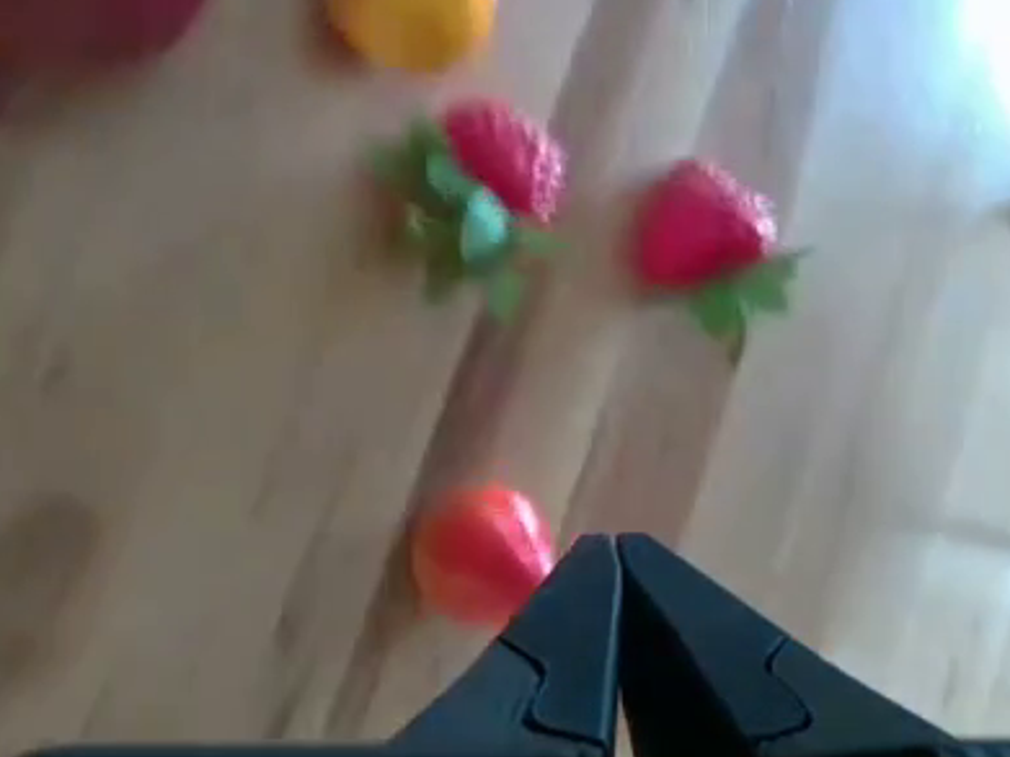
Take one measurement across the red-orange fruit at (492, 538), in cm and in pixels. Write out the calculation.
True size ≈ 3.0 cm
Edge pixels: (429, 602), (529, 502)
Size in pixels = √((529 − 429)² + (602 − 502)²) = 141 px
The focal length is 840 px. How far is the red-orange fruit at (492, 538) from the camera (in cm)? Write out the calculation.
Distance = focal length × true size / size in pixels = 840 × 3.0 / 141 = 17.9 cm
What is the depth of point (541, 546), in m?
0.178
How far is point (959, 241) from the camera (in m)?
0.306
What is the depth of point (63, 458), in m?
0.144
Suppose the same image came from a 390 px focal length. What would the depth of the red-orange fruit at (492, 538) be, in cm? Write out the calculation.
Distance = focal length × true size / size in pixels = 390 × 3.0 / 141 = 8.3 cm
